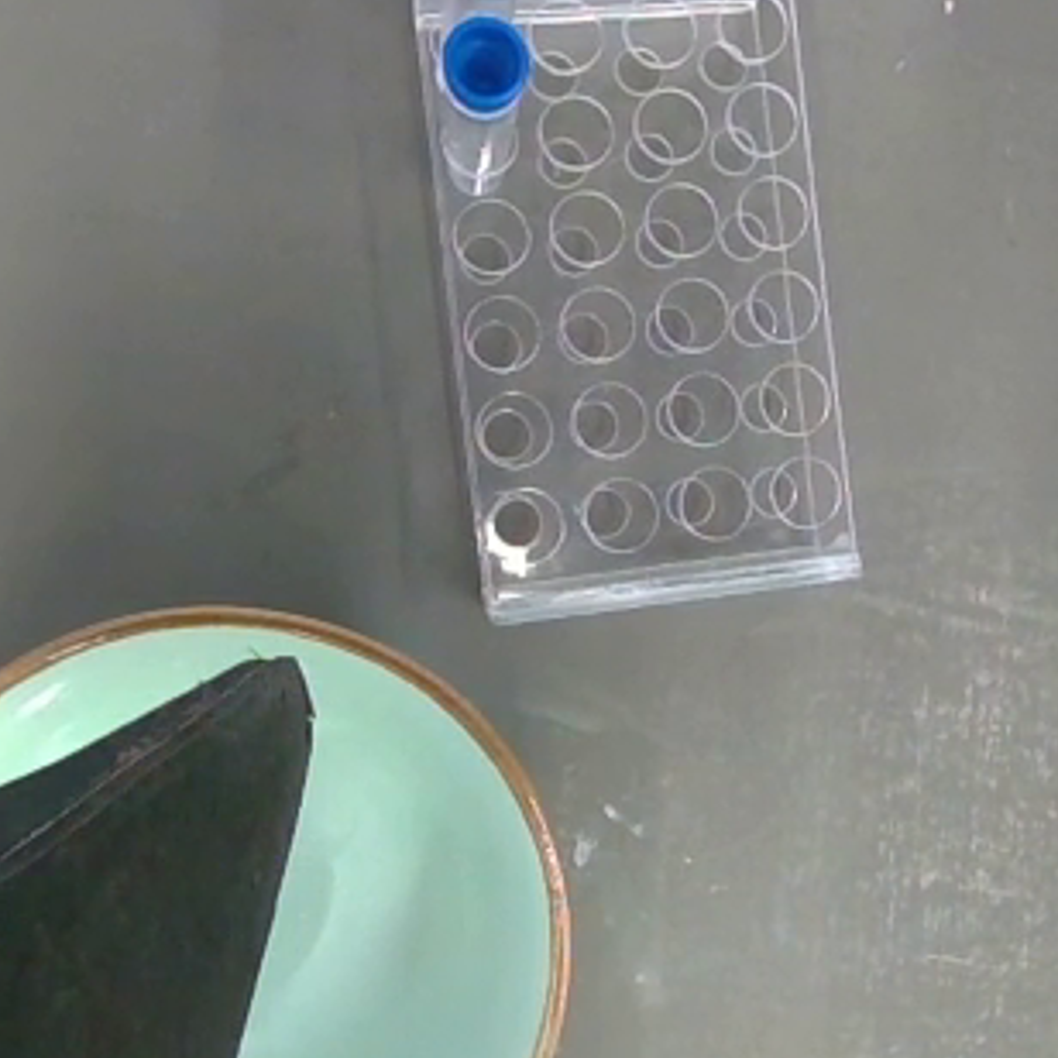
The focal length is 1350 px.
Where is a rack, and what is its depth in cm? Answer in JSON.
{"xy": [633, 262], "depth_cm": 29.7}
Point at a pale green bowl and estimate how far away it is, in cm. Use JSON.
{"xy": [383, 980], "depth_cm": 27.0}
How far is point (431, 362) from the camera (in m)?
0.291
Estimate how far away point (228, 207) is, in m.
0.282
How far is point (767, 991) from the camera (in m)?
0.306
